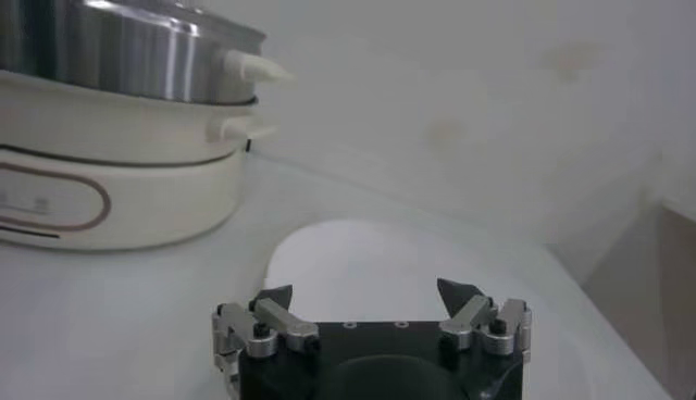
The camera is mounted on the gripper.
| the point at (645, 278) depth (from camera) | 66.7 cm |
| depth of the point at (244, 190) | 54.4 cm |
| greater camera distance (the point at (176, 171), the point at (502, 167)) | The point at (502, 167) |
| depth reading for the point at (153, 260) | 34.4 cm |
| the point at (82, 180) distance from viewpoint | 28.7 cm |
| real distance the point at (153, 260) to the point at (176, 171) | 9.0 cm |
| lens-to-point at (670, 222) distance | 62.8 cm |
